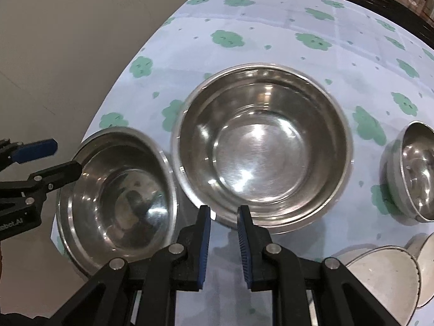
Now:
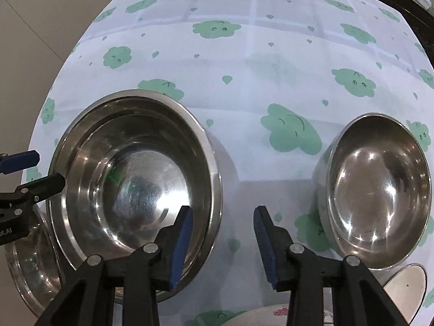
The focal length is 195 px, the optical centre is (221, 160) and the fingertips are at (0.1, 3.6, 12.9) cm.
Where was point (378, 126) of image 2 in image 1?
[421, 132]
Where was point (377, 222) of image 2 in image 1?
[420, 194]
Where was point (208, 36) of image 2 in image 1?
[309, 46]
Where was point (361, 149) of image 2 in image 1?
[411, 145]
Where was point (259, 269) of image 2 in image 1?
[351, 219]
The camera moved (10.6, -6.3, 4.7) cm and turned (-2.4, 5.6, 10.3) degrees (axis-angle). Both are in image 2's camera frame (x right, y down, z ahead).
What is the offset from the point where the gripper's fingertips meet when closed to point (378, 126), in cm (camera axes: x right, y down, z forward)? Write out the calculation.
Same point in image 1: (421, 132)
Lens distortion: too large to triangulate
Estimated depth ≈ 12.7 cm
Right of the camera ≈ 13.7 cm
Down from the camera ≈ -3.0 cm
From the fingertips = (right, down, depth) - fingertips = (13.7, -3.0, 12.7) - (0.1, 3.6, 12.9) = (13.6, -6.6, -0.2) cm
Would the fingertips close on that exact spot? no
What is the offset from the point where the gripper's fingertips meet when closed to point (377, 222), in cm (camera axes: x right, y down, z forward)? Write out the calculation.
Same point in image 1: (420, 194)
Lens distortion: too large to triangulate
Estimated depth ≈ 12.8 cm
Right of the camera ≈ 14.2 cm
Down from the camera ≈ 5.6 cm
From the fingertips = (right, down, depth) - fingertips = (14.2, 5.6, 12.8) - (0.1, 3.6, 12.9) = (14.1, 2.0, -0.1) cm
Would the fingertips close on that exact spot? no
